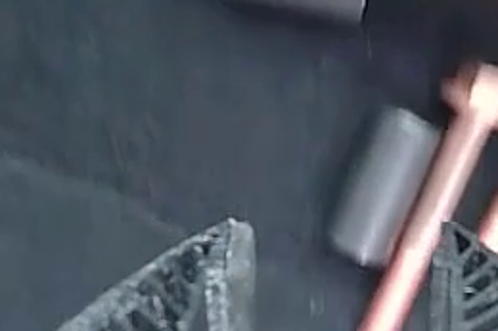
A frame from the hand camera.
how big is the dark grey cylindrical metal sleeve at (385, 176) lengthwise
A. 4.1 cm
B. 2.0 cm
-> A
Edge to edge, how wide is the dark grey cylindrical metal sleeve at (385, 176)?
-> 1.7 cm
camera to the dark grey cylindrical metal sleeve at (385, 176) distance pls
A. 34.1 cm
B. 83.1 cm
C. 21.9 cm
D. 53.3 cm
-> C
